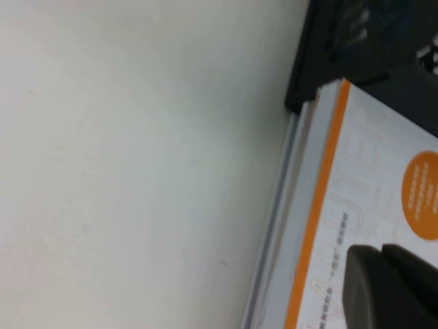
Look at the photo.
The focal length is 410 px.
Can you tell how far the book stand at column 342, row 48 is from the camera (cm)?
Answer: It's 24.3 centimetres away.
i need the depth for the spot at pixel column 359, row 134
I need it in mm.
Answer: Estimated at 233 millimetres.
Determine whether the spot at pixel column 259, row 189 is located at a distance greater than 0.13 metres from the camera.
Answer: yes
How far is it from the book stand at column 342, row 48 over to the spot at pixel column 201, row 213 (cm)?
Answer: It's about 12.9 centimetres.
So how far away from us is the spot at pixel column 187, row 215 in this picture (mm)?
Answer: 244 millimetres, roughly.
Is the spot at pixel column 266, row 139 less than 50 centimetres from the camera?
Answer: yes
